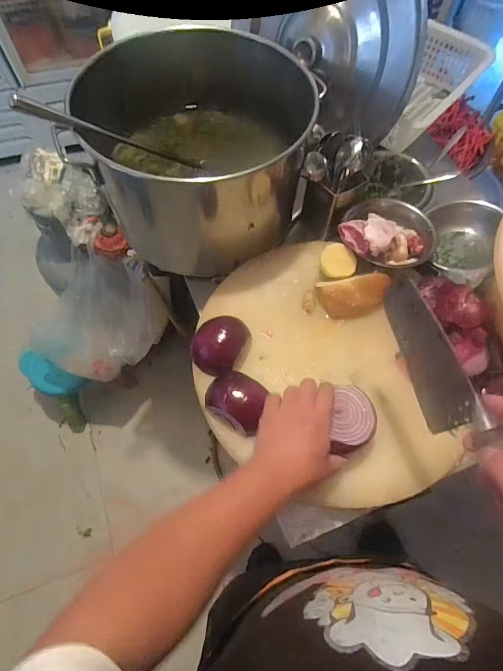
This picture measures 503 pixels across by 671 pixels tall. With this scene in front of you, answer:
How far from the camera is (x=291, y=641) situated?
0.810 feet

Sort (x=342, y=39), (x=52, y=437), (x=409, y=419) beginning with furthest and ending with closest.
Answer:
(x=52, y=437), (x=342, y=39), (x=409, y=419)

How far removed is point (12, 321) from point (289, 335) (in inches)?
46.88

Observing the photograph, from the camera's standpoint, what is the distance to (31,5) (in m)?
1.537

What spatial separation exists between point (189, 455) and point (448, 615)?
1.137 meters

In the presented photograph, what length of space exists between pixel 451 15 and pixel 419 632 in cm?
285.7

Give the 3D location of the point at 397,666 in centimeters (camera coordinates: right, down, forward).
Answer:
(8.3, 18.8, 21.7)

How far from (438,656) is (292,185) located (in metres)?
0.567

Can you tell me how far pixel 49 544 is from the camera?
121.4 cm

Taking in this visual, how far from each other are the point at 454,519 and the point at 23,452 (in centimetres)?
126.9

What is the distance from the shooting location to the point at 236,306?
0.586 meters

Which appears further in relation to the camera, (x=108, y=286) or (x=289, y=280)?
(x=108, y=286)

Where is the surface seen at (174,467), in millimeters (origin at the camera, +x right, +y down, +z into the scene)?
(-265, 452, 1315)

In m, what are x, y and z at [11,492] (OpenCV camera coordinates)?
(-0.763, 0.497, 1.218)

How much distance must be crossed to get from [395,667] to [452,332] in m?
0.403

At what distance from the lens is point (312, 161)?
23.37 inches

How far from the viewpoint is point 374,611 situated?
0.263 m

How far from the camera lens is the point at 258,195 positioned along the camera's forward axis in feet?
1.878

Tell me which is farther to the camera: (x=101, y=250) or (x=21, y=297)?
(x=21, y=297)

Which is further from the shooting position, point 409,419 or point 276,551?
point 276,551

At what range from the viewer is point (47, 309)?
1413 millimetres

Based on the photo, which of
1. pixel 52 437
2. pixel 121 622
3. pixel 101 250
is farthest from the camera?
pixel 52 437

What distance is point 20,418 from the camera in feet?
4.240
